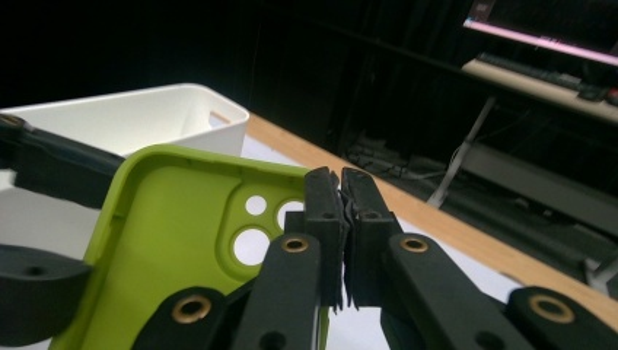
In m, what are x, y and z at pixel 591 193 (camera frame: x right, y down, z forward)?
(1.222, 0.080, 1.360)

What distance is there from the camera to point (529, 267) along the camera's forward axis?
402 millimetres

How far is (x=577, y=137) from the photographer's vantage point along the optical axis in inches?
60.66

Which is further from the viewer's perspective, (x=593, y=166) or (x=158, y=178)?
(x=593, y=166)

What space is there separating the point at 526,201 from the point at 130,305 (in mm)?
2190

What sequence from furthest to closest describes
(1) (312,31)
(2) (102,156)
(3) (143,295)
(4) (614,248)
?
(4) (614,248), (1) (312,31), (2) (102,156), (3) (143,295)

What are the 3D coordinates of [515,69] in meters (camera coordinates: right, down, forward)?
(0.804, -0.410, 1.222)

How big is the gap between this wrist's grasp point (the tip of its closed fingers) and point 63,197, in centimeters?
10.9

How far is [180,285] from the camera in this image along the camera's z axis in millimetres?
94

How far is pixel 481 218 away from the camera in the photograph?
167.1 centimetres

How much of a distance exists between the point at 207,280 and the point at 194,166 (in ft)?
0.115

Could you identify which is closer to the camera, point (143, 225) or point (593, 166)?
point (143, 225)

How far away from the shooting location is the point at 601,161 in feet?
5.013

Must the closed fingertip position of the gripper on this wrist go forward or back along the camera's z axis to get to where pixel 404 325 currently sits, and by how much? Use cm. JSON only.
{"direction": "back", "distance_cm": 4.7}

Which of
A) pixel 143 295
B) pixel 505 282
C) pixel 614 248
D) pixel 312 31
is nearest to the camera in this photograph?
pixel 143 295

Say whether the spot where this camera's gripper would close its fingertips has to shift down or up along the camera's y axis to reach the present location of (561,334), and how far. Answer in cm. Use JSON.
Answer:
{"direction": "down", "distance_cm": 1.7}

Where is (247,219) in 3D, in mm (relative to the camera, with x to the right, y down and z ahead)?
(-19, 14, 100)

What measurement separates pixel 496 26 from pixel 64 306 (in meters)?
1.632

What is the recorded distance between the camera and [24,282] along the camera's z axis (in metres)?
0.073

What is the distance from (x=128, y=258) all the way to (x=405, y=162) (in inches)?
81.42

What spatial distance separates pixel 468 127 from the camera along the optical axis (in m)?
1.886

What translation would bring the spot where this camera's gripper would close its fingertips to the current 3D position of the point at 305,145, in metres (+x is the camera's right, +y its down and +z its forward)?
(-0.014, -0.058, 0.439)

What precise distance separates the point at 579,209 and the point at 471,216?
0.442 metres

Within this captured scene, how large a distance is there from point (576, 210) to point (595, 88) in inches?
22.33

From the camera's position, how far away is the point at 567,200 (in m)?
1.422

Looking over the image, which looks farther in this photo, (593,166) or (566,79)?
(593,166)

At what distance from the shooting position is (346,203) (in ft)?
0.284
